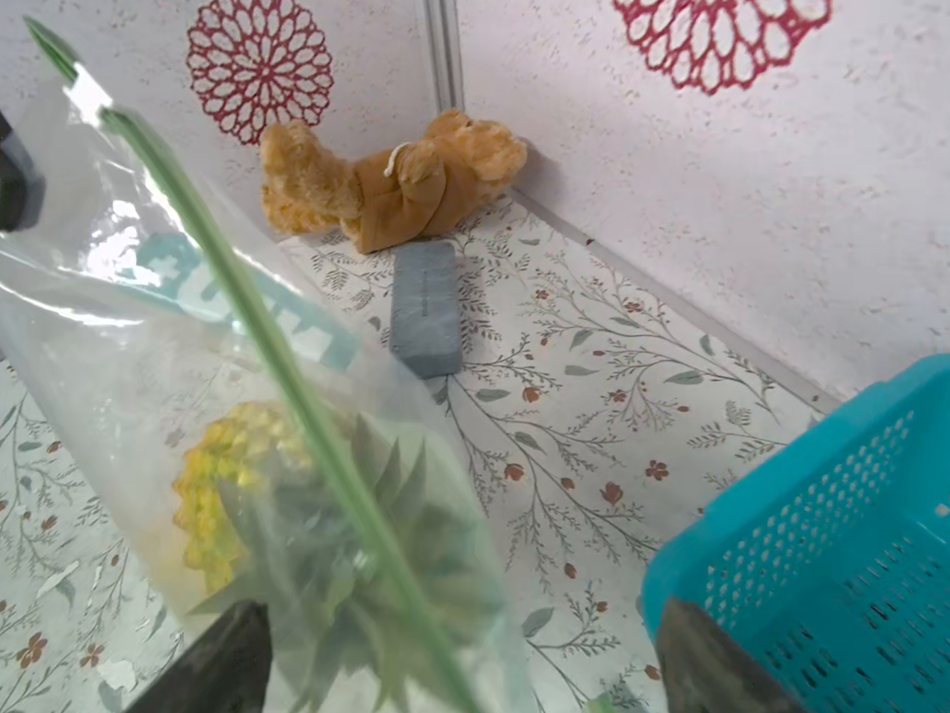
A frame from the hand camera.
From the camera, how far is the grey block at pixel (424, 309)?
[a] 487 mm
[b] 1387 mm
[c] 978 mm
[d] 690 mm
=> [a]
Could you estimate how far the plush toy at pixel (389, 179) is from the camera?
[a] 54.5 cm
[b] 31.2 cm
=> [a]
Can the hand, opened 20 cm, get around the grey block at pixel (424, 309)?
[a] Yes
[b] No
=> [a]
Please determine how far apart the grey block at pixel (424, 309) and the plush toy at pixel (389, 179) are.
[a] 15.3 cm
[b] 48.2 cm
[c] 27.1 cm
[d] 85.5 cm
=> [a]
